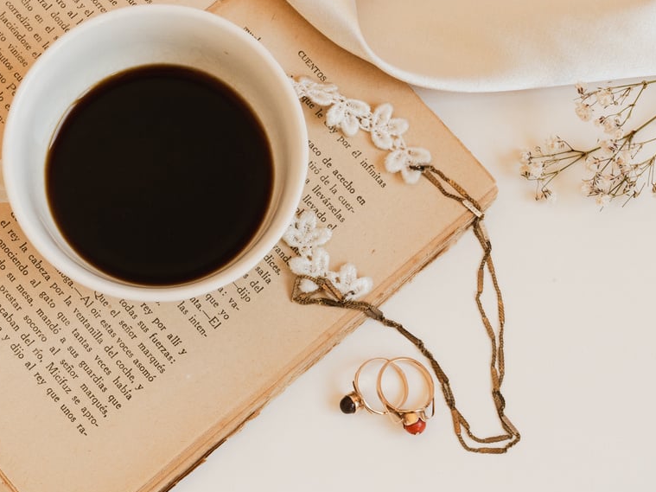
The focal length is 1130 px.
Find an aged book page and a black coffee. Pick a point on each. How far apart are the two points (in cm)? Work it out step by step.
Aged book page: at (141, 360), depth ≈ 37.7 cm
Black coffee: at (159, 175), depth ≈ 36.7 cm
Offset across the image ≈ 6.1 cm
Depth offset = 37.7 - 36.7 = 1.0 cm
Straight-line distance = sqrt(offset across the image^2 + depth offset^2) = sqrt(6.1^2 + 1.0^2) = 6.2 cm
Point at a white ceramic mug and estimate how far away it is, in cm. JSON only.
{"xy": [113, 58], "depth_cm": 35.7}
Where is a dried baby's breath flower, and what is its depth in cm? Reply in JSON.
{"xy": [614, 143], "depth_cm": 39.8}
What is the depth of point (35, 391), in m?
0.374
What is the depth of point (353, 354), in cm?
39.4
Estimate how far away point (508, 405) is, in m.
0.394
